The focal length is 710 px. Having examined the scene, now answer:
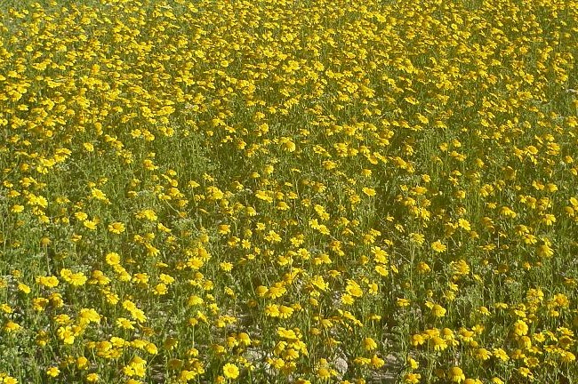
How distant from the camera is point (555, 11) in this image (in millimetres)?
12203

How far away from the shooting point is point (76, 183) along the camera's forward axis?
648cm

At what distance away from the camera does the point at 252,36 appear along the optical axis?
10234 mm

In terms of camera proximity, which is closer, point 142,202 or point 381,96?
point 142,202

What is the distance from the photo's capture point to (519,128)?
8.11m

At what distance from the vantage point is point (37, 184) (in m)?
6.13

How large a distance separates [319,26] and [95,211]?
5.76 m

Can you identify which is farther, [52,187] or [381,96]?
[381,96]

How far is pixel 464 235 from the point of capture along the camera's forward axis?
6285 millimetres

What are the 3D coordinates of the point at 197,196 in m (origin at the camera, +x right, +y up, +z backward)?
(-0.82, -0.04, -6.38)

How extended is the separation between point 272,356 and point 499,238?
8.63 ft

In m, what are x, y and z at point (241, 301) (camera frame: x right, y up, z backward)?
(-0.37, -0.84, -5.45)

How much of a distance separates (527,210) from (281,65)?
13.1ft

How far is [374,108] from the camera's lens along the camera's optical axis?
8.49 m

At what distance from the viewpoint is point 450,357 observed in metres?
5.00

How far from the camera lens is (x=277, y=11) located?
11203 mm

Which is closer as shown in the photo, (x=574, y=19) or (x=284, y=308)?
(x=284, y=308)

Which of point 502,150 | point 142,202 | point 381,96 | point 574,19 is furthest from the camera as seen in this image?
point 574,19

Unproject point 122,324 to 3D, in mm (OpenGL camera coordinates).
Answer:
(-1075, -857, -4566)

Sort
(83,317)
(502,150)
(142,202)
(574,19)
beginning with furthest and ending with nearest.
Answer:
(574,19) → (502,150) → (142,202) → (83,317)

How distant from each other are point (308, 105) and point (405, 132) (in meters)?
1.23

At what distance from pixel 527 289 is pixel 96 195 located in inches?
143

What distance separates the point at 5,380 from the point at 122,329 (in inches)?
35.1
